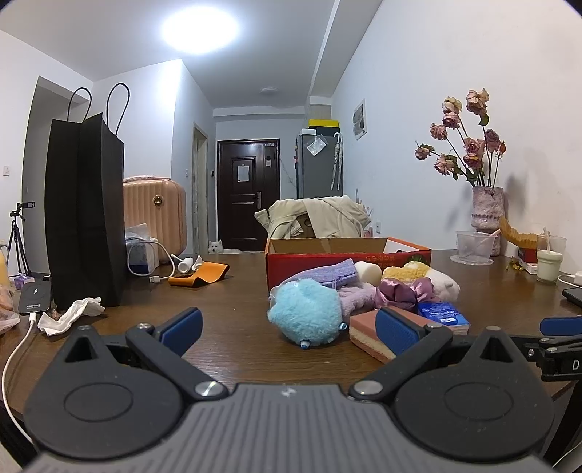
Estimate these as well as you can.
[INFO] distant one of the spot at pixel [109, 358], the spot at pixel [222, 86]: the spot at pixel [222, 86]
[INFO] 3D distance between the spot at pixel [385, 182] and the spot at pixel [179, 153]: 2.36 metres
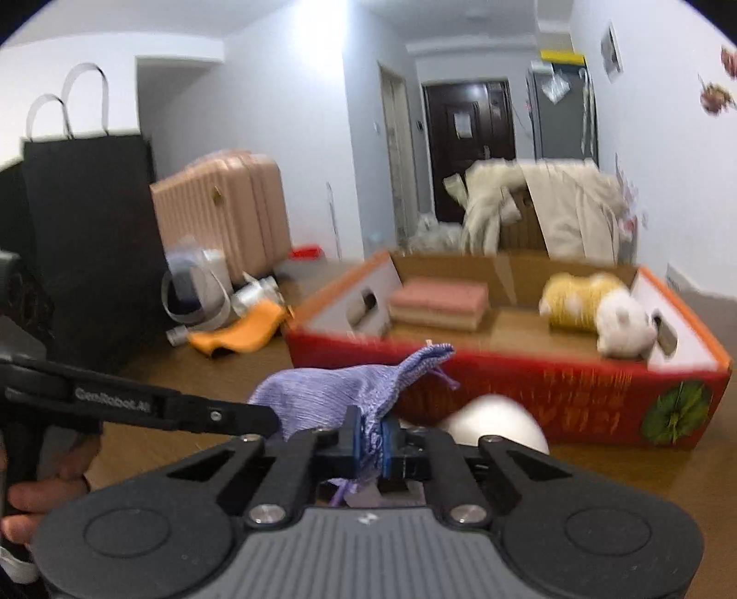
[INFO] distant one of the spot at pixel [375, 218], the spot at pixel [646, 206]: the spot at pixel [375, 218]
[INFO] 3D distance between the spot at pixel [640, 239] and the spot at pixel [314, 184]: 2.49 metres
